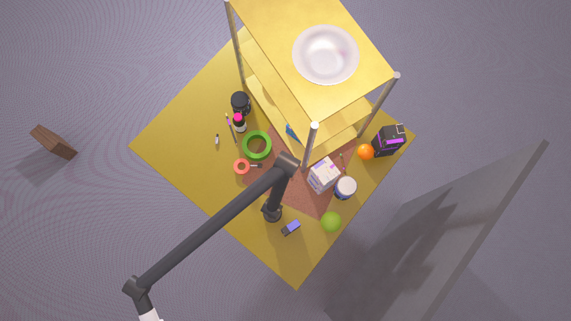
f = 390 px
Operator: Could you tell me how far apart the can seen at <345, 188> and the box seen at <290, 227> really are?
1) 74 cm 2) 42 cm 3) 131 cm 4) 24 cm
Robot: 4
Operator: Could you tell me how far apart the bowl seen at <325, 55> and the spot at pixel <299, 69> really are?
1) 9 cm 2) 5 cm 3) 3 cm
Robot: 1
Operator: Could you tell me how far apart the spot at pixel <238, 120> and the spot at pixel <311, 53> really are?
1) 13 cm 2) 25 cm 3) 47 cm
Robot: 3
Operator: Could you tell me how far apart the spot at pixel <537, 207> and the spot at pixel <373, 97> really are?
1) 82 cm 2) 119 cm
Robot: 2
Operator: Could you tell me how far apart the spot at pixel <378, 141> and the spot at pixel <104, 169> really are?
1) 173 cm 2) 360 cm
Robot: 1
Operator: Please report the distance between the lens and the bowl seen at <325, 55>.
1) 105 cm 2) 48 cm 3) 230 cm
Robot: 1
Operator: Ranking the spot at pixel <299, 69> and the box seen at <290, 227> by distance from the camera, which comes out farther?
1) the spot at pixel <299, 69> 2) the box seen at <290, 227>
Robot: 2
